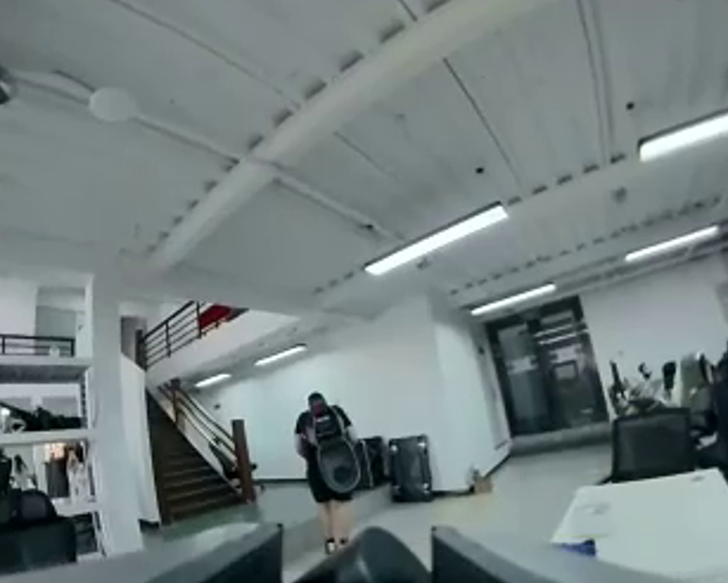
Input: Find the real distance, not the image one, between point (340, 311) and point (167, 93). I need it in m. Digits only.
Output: 3.3
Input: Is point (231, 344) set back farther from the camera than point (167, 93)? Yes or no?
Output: Yes.
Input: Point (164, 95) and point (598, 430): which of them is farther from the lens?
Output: point (598, 430)
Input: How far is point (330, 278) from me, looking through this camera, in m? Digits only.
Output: 4.1
